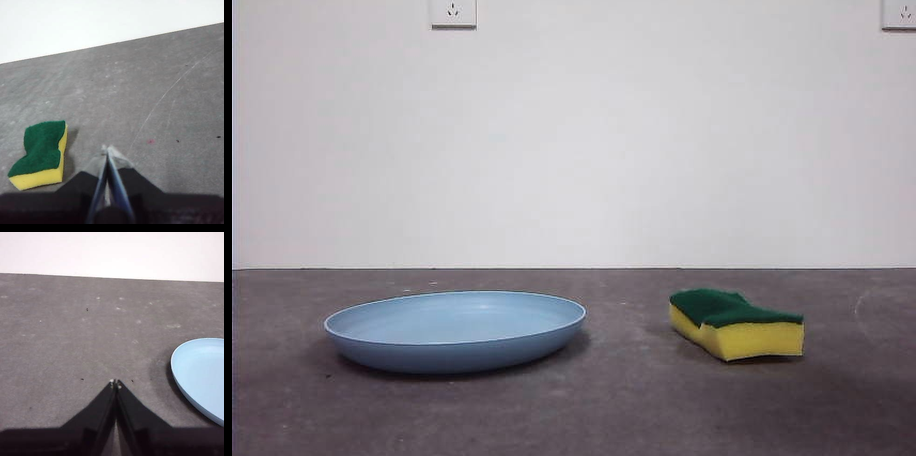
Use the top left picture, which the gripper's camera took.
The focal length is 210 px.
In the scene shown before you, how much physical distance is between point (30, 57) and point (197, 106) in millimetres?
676

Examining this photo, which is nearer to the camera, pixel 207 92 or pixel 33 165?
pixel 33 165

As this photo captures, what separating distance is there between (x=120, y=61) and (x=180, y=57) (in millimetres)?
160

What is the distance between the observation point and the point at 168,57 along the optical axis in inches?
21.29

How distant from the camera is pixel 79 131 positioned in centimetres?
35.8

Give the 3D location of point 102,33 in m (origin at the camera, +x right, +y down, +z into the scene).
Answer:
(-0.032, -0.275, 0.735)

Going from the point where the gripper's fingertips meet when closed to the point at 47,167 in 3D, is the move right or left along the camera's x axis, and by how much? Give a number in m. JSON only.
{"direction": "left", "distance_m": 0.077}

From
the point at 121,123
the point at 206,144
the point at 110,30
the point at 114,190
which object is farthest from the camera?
the point at 110,30

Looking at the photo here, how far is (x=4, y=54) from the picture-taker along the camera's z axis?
808 millimetres

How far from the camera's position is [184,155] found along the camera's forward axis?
272 millimetres

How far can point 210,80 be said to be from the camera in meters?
0.408

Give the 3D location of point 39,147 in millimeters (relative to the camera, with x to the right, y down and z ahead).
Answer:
(-99, 49, 288)

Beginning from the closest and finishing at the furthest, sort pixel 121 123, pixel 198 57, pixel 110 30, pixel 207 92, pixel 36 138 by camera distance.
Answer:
pixel 36 138 → pixel 121 123 → pixel 207 92 → pixel 198 57 → pixel 110 30

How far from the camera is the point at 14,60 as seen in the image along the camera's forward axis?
81.8 centimetres

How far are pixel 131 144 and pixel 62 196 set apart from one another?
0.256m

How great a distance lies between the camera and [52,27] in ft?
2.423

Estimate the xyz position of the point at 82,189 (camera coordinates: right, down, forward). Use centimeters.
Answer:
(-1.1, 3.0, 8.1)

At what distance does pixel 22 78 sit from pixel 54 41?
210 mm

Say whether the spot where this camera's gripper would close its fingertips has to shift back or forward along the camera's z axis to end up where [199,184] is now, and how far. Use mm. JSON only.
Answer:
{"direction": "forward", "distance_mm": 101}

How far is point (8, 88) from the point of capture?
23.23 inches

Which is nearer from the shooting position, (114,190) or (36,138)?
(114,190)

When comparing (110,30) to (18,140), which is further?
(110,30)

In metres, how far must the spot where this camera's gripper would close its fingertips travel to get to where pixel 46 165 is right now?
0.156

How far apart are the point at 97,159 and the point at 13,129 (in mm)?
348

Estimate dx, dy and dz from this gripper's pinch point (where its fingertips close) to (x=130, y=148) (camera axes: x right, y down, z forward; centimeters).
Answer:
(2.9, 2.6, 16.9)

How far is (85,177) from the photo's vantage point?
3.53 inches
